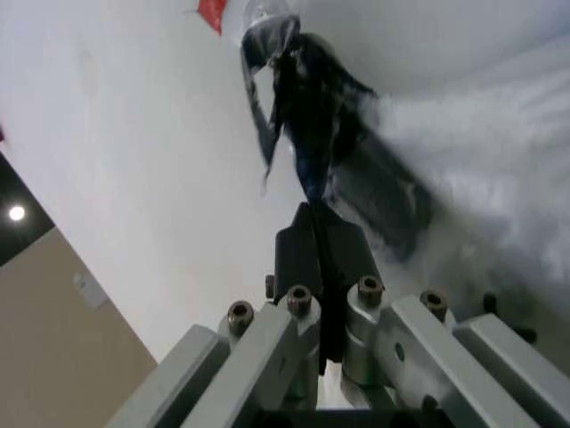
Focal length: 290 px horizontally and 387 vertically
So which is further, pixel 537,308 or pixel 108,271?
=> pixel 108,271
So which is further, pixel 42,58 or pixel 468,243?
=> pixel 42,58
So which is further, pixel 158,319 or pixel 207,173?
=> pixel 158,319
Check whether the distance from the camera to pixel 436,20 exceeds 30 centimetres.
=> no
